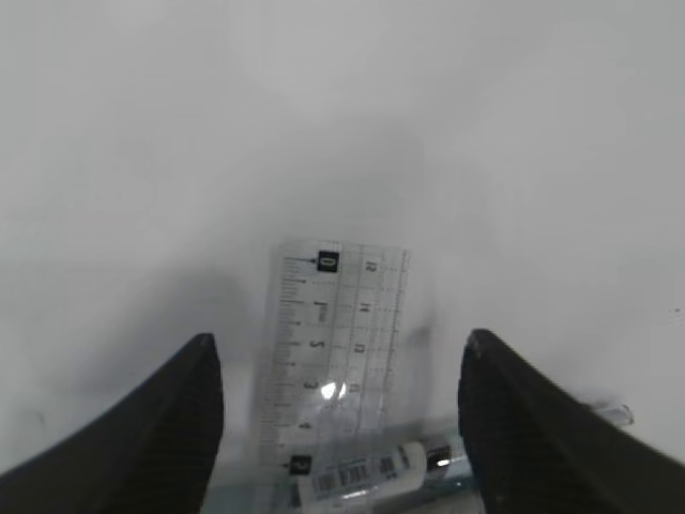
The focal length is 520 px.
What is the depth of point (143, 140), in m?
0.125
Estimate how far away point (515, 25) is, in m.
0.138
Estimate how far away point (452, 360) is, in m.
0.145
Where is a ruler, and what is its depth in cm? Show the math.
Pixel: (338, 291)
Edge pixels: (267, 374), (390, 388)
Apparent span = sqrt((390 - 267)**2 + (388 - 374)**2) = 124 px
Actual span ~ 3.3 cm
Depth = focal length * actual span / apparent span = 520 * 3.3 / 124 = 13.8 cm
